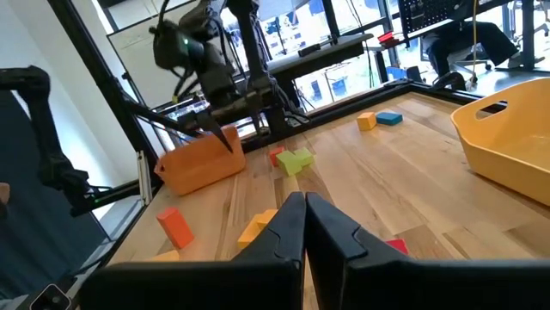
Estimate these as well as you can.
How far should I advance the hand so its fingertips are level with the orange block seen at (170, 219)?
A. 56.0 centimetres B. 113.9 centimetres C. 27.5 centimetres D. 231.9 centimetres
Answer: C. 27.5 centimetres
